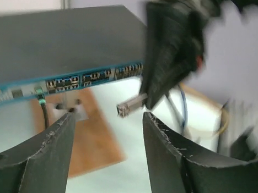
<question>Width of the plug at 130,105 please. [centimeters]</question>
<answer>1.6 centimeters.</answer>
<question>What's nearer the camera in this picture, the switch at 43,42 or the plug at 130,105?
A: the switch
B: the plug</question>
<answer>B</answer>
